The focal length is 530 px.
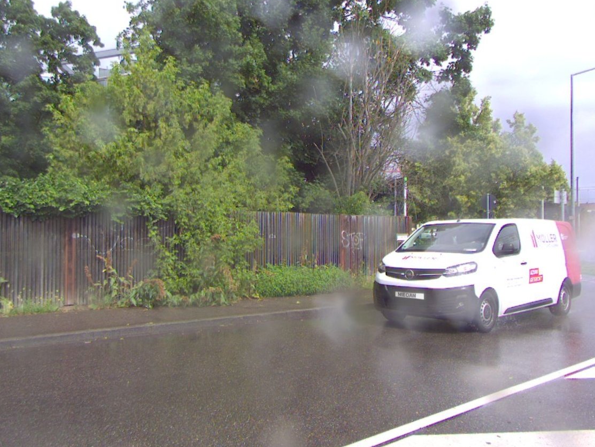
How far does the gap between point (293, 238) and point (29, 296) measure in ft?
23.0

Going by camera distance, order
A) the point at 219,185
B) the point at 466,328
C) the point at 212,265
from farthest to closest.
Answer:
the point at 219,185 > the point at 212,265 > the point at 466,328

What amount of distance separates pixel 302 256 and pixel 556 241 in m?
5.74

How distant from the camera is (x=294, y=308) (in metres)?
10.7

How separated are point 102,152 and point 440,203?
117ft

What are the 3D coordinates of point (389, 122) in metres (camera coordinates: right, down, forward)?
(3.04, -3.26, 18.48)

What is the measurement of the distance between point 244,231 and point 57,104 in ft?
19.9

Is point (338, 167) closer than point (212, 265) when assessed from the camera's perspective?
No

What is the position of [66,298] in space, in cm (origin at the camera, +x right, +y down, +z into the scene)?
(-460, 144, 993)

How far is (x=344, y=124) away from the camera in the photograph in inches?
696

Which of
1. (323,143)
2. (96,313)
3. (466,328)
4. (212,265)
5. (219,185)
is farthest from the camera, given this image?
(323,143)

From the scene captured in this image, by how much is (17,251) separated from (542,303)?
33.3 ft

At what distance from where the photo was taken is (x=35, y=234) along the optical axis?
31.1ft

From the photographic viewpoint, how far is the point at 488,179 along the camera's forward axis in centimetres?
3552

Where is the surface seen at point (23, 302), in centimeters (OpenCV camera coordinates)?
(-504, 140, 909)

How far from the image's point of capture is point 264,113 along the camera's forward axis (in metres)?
19.5

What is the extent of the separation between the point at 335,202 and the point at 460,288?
782 cm

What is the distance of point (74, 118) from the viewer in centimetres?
1299

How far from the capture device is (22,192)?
9036 millimetres

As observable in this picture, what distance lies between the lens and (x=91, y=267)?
10287 millimetres

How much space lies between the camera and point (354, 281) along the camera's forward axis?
15.1 meters

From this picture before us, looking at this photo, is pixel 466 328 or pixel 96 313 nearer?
pixel 466 328

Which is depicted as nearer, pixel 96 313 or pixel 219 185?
pixel 96 313
